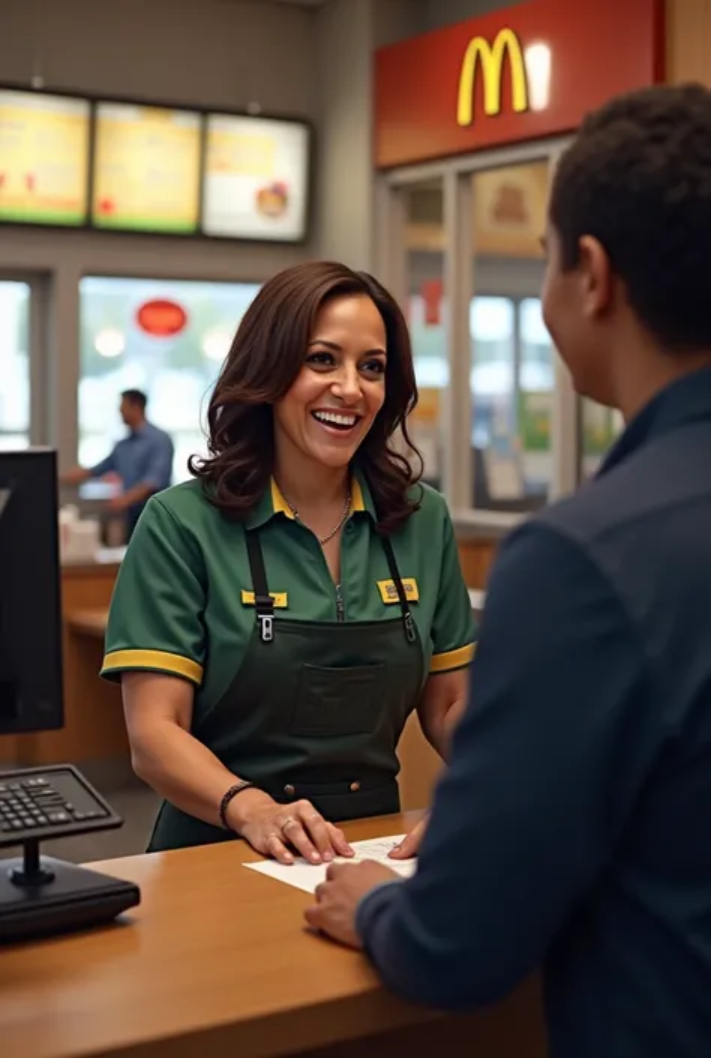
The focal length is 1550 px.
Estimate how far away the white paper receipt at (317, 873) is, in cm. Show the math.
Edges: (243, 866), (404, 837)
Physical size ≈ 20.4 cm
Apparent size = √((404 − 243)² + (866 − 837)²) = 164 px
Depth = focal length × physical size / apparent size = 1550 × 20.4 / 164 = 192.8 cm
